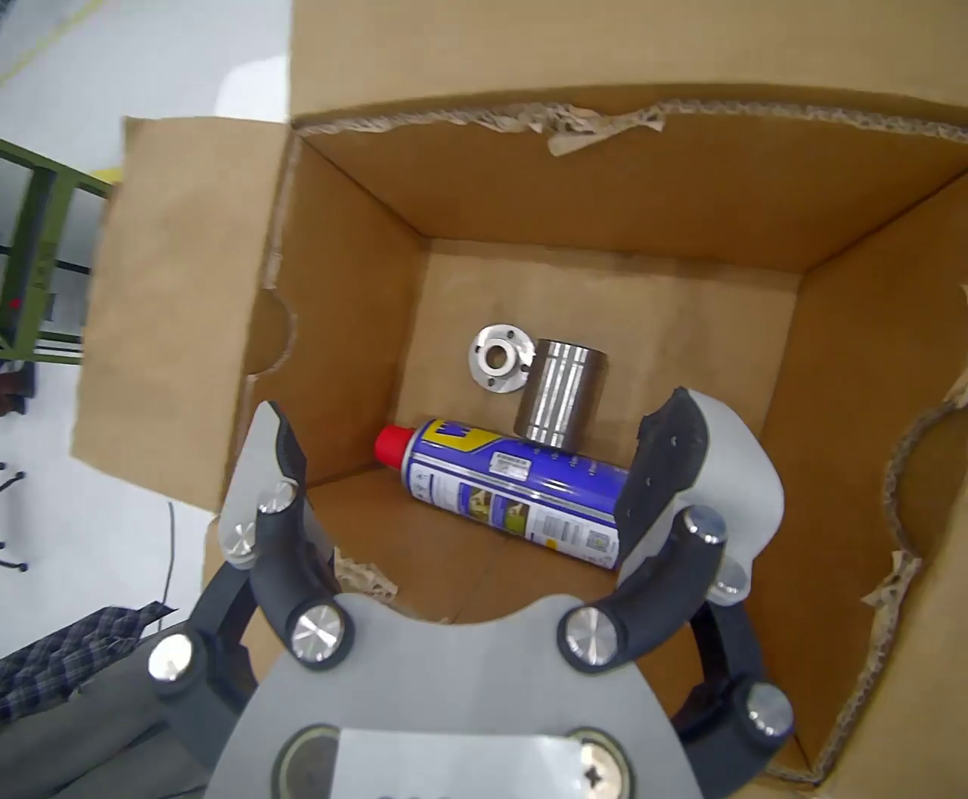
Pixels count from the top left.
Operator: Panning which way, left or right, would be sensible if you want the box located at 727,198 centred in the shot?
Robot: right
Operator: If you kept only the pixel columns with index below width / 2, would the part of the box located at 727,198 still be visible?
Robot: no
